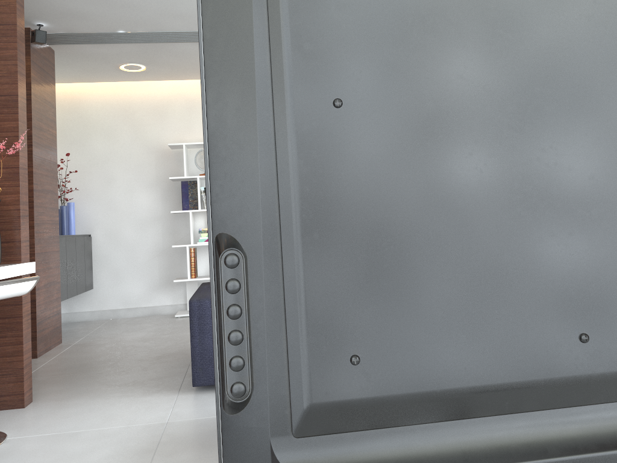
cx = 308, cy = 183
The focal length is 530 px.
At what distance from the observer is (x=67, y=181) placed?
5769 millimetres

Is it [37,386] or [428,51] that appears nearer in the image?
[428,51]

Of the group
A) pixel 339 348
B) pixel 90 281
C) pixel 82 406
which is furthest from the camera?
pixel 90 281

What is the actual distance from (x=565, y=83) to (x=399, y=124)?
0.16m

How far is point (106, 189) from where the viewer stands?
5.81 m

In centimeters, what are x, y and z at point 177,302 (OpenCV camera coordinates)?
(-143, 129, 580)

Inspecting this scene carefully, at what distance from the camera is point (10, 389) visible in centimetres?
281

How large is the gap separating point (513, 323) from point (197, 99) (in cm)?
584

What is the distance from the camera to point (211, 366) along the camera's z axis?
2899mm

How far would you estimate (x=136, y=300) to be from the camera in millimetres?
5753

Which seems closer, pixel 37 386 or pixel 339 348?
pixel 339 348

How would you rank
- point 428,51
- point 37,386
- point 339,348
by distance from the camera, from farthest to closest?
point 37,386 > point 428,51 > point 339,348

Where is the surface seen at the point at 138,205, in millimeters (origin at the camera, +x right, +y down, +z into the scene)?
(-1868, 234, 5841)

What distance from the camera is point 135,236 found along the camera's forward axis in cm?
581

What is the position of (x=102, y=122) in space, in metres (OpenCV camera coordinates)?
(-2.27, -0.68, 5.87)

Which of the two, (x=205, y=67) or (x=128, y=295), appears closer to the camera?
(x=205, y=67)

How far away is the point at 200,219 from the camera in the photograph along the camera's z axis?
233 inches

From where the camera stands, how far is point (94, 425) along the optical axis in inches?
97.5

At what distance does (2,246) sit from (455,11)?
302 cm

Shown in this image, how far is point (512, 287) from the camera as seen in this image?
1.50ft

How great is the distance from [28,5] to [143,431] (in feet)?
10.00

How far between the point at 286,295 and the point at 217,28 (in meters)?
0.24

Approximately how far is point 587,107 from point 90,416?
9.12ft
